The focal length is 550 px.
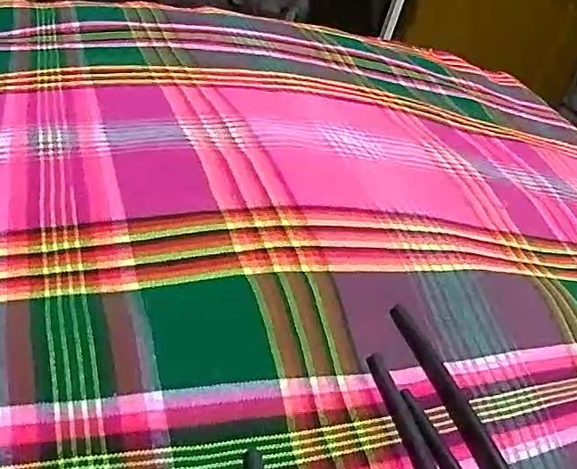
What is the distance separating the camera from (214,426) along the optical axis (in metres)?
0.131

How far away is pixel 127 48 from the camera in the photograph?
310mm

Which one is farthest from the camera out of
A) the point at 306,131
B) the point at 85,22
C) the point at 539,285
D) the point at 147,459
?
the point at 85,22

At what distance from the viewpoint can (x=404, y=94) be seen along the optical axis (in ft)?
1.236

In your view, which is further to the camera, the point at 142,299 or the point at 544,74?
the point at 544,74

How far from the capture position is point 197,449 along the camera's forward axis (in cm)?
12.5

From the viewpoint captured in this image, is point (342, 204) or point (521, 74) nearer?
point (342, 204)

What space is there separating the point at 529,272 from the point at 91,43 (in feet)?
0.888

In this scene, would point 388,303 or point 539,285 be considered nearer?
point 388,303

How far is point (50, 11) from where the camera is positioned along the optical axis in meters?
0.339

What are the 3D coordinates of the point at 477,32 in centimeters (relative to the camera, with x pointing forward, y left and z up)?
(149.9, -57.5, 61.9)

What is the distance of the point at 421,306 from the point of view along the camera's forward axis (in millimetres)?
191

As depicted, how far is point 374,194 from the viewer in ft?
0.765

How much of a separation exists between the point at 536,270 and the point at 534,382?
76 millimetres

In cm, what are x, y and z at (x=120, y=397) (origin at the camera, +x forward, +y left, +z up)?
(12.9, 4.2, -4.0)

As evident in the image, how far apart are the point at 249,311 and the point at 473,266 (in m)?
0.108

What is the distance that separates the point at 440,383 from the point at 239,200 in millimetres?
95

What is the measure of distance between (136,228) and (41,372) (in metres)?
0.063

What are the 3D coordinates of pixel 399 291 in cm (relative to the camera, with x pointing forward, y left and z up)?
(19.2, -3.9, -1.9)

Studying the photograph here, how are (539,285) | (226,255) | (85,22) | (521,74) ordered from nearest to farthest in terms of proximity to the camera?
(226,255), (539,285), (85,22), (521,74)

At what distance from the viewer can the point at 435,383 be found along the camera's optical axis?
0.168 m

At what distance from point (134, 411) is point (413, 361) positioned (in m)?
0.091

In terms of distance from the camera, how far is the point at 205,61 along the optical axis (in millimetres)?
315
